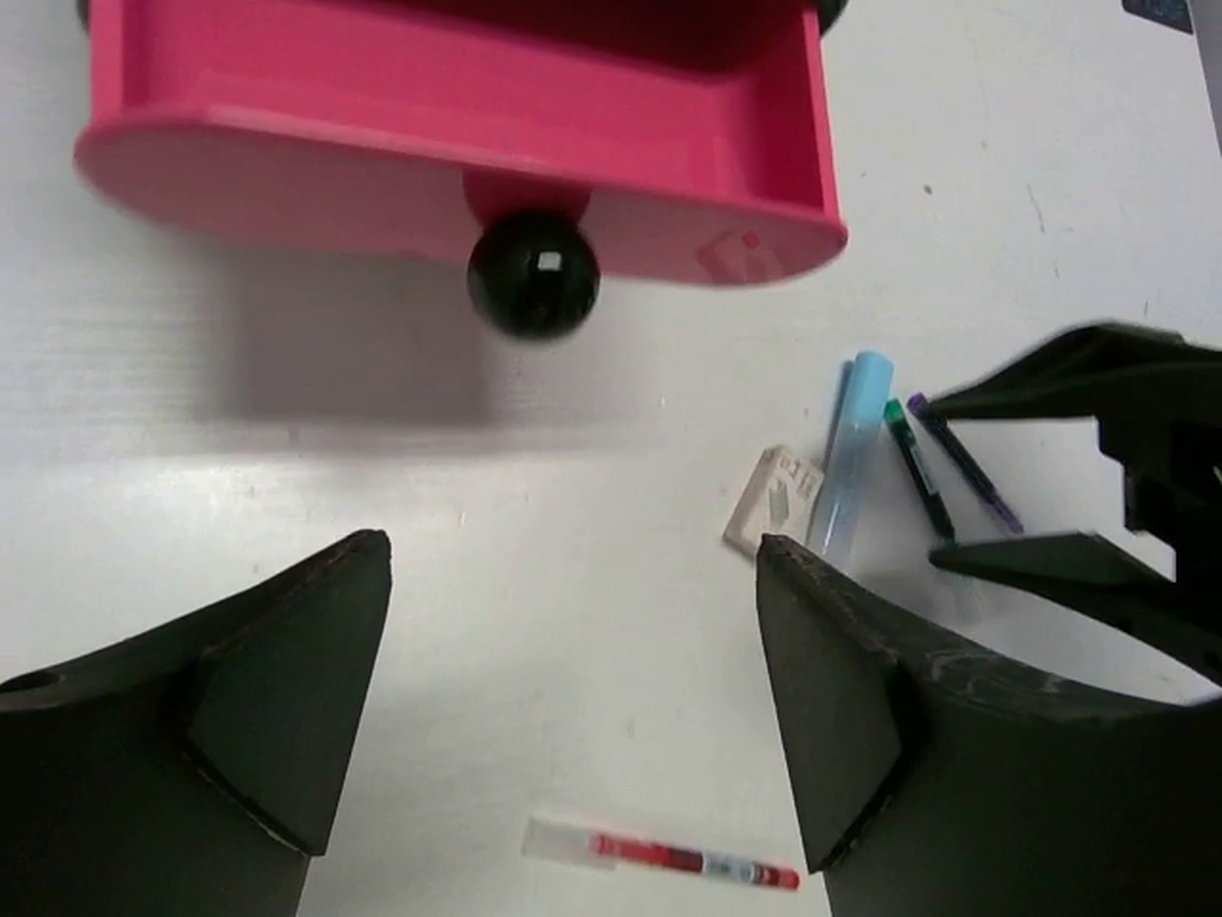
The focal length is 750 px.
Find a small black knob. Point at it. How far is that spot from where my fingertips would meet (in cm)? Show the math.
Where the fingertips would meet: at (569, 550), depth ≈ 14.9 cm
Small black knob: at (531, 276), depth ≈ 16.6 cm
Ahead = object depth − fingertip depth = 16.6 − 14.9 = 1.7 cm
Right of the fingertips ≈ -0.9 cm
Down from the fingertips ≈ -5.9 cm
Total distance = √(ahead² + right² + down²) = √(1.7² + (-0.9)² + (-5.9)²) = 6.2 cm
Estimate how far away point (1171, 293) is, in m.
0.584
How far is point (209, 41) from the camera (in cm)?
17.4
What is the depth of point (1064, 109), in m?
0.553
